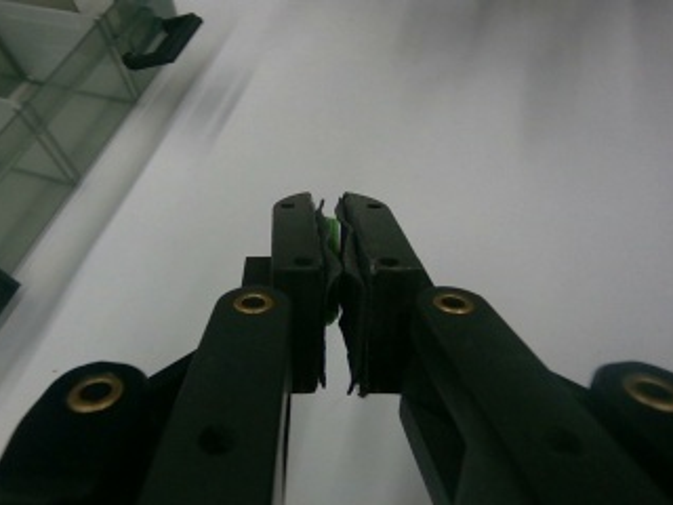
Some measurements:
How far does the camera sit from the point at (7,318)? Reply in plain English. The distance from the camera to the point at (7,318) is 14.8 centimeters.
Say how far the point at (594,339) is from the point at (653,455). Reply in plain English. The estimated distance from the point at (653,455) to the point at (594,339) is 9.9 centimeters.
Is the gap between the camera and the point at (594,339) smaller than 30 centimeters? Yes or no? Yes
What's the spatial distance between the point at (7,318) and the point at (186,329)? Reply in plain English. In the real scene, the point at (7,318) and the point at (186,329) are separated by 6.5 centimeters, point to point.
